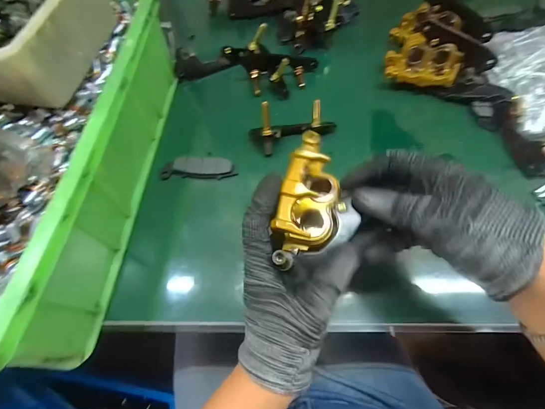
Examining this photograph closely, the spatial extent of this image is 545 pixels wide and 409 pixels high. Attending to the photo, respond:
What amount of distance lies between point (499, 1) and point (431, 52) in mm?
233

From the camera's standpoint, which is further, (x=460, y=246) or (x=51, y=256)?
(x=51, y=256)

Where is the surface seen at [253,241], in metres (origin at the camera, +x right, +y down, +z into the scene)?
(-0.014, 0.028, 0.220)

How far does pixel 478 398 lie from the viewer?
30.63 inches

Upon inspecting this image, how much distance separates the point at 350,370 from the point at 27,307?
390 millimetres

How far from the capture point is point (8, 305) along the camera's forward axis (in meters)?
0.186

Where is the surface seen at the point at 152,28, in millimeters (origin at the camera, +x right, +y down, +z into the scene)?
(-143, -210, 347)

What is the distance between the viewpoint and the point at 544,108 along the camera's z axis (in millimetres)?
356

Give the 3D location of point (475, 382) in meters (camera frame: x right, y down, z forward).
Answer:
(0.551, 0.481, 0.785)

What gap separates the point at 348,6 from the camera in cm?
46.7

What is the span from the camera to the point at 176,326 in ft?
1.025

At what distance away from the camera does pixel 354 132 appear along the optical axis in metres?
0.384

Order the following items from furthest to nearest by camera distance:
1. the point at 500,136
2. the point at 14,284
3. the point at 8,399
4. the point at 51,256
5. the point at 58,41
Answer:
the point at 8,399 → the point at 500,136 → the point at 58,41 → the point at 51,256 → the point at 14,284

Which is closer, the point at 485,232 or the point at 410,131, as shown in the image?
the point at 485,232

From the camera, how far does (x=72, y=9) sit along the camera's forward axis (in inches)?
10.50

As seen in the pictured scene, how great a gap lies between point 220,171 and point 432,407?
0.414 m

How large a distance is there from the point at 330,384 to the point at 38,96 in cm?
46.7

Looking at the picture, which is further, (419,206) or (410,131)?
(410,131)

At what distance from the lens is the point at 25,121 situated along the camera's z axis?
0.273 metres

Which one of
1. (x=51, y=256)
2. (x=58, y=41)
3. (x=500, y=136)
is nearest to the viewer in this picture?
(x=51, y=256)

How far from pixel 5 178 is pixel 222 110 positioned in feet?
0.872

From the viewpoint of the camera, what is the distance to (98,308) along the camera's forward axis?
285 mm

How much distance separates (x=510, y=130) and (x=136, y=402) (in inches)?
37.96
